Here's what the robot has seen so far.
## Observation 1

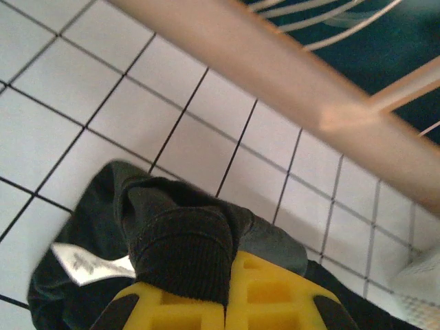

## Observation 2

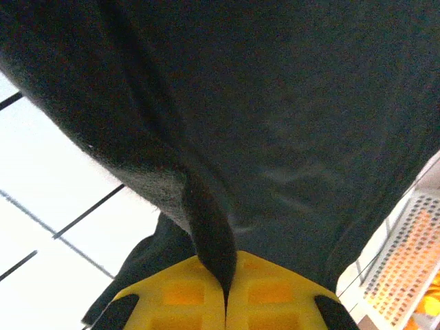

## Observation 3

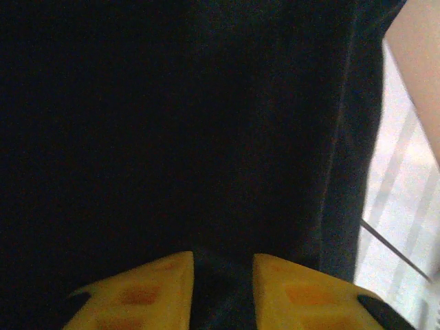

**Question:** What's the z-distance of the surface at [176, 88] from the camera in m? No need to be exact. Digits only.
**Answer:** 0.09

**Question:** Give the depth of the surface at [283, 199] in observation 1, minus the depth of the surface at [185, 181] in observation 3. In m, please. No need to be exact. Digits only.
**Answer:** 0.34

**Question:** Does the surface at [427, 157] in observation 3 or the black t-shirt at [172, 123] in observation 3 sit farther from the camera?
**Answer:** surface at [427, 157] in observation 3

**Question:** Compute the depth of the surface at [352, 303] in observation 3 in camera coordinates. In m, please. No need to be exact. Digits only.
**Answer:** 0.06

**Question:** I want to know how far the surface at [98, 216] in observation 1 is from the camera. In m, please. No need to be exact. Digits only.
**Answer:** 0.30

